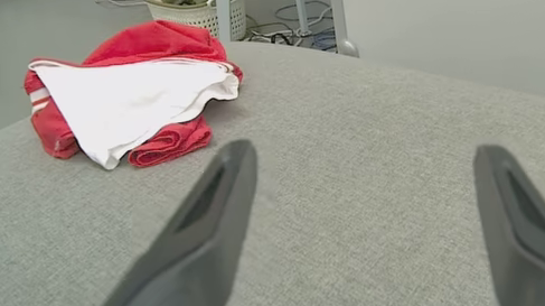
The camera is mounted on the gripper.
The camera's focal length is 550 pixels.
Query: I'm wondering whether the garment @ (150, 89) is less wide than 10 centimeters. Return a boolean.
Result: False
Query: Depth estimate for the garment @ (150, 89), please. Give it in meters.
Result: 0.438
